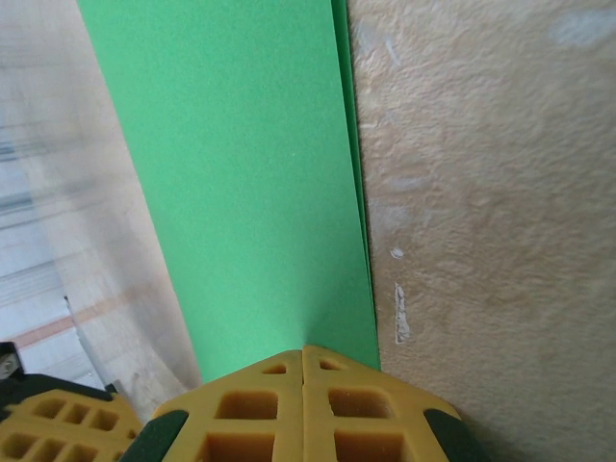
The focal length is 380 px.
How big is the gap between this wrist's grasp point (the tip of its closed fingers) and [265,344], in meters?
0.019

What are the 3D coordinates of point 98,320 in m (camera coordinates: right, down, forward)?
(-0.208, 0.092, 0.379)

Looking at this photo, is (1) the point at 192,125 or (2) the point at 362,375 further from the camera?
(1) the point at 192,125

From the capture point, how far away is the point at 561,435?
2.00 inches

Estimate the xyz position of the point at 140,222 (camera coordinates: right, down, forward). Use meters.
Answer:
(-0.071, -0.003, 0.162)

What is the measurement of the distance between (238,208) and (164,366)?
0.167 meters

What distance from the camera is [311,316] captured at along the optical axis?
0.280 ft

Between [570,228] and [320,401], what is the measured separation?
0.047 metres

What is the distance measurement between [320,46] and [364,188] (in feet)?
0.076

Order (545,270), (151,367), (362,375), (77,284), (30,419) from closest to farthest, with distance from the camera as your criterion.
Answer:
(545,270) < (362,375) < (30,419) < (151,367) < (77,284)

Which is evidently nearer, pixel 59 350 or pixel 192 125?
pixel 192 125

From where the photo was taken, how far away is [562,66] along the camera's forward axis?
0.124 ft

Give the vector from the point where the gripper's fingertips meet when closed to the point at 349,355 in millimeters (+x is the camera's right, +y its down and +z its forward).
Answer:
(9, -7, -14)

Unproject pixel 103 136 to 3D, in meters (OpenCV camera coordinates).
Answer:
(-0.087, -0.040, 0.161)

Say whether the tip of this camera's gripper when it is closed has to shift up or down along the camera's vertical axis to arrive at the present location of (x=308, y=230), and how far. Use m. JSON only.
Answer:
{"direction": "up", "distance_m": 0.034}

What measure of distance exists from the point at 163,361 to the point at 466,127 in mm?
220

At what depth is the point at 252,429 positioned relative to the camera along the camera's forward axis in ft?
0.194

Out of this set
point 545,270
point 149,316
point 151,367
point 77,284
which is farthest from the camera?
point 77,284

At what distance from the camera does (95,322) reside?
15.98 inches

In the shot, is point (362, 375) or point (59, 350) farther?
point (59, 350)

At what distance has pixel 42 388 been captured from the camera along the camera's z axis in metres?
0.171

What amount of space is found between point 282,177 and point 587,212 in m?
0.051

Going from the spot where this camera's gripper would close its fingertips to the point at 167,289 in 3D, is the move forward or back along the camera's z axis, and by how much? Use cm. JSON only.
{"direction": "forward", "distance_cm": 7.0}

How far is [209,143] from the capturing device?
94 mm

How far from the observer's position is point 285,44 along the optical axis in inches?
2.51

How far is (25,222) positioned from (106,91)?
523mm

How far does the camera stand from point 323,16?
0.056 meters
